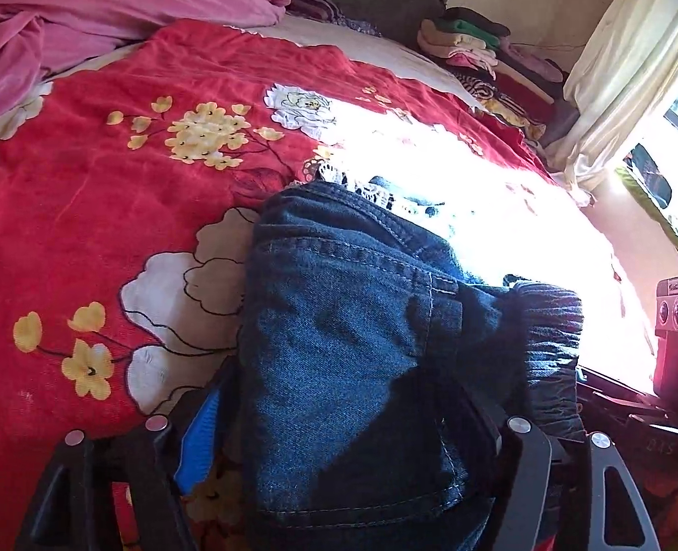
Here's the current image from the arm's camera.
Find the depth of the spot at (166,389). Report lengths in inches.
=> 3.6 inches
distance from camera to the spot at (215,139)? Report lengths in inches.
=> 7.5 inches
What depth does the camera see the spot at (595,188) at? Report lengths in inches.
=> 49.5 inches
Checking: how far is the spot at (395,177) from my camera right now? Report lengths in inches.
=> 9.3 inches
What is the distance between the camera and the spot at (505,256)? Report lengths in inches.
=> 9.0 inches
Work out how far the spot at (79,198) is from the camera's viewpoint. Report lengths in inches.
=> 5.0 inches
